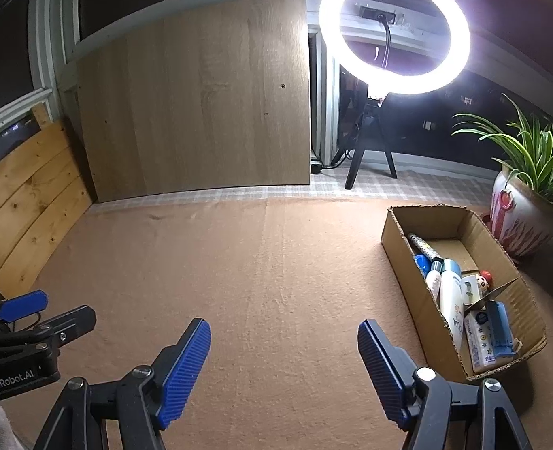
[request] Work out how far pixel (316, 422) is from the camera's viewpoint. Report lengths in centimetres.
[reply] 17.7
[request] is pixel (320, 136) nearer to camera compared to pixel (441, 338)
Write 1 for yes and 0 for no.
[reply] 0
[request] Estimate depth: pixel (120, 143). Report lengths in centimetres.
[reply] 47.6
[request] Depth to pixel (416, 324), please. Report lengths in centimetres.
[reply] 24.2
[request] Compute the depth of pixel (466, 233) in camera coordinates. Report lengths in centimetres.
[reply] 33.0
